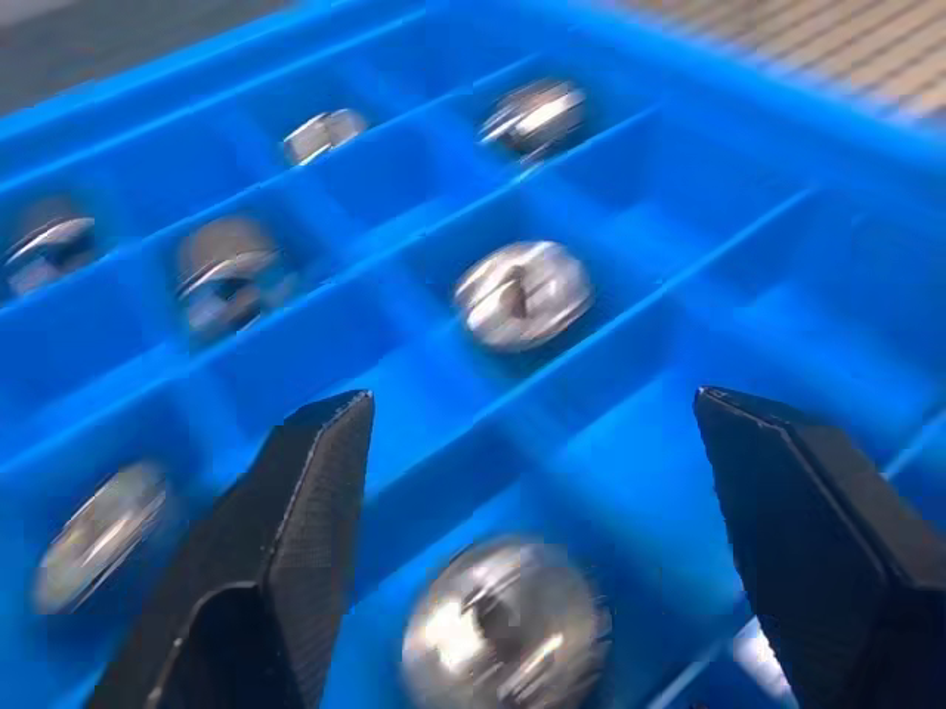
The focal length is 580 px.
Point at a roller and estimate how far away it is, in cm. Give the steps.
Location: (507, 628)
Edges: (407, 621), (609, 621)
Apparent span = 609 - 407 = 202 px
Physical span ≈ 3.8 cm
Depth = focal length · physical span / apparent span = 580 · 3.8 / 202 = 10.9 cm
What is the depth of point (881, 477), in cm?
6.8
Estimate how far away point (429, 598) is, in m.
0.110
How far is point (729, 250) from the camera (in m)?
0.143
